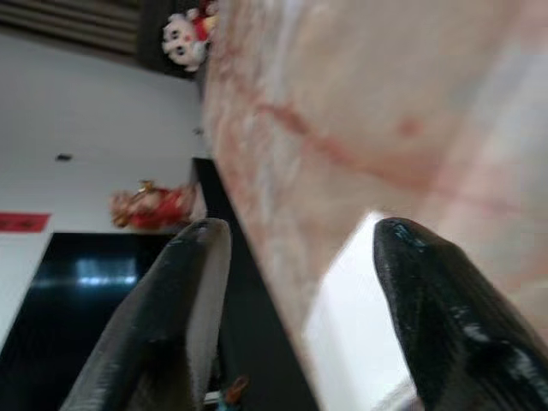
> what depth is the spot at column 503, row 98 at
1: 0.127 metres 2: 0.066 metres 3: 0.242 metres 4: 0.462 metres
1
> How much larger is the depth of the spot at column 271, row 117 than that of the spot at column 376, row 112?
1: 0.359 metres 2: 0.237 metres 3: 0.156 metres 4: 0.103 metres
3
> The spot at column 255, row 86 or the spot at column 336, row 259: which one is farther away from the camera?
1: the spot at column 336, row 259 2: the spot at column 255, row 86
2
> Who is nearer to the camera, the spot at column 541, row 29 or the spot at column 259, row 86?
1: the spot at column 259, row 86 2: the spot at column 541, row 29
2
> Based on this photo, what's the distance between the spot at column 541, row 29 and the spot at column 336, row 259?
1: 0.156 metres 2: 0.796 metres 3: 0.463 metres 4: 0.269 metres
1
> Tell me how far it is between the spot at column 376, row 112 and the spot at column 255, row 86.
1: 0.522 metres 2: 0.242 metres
2
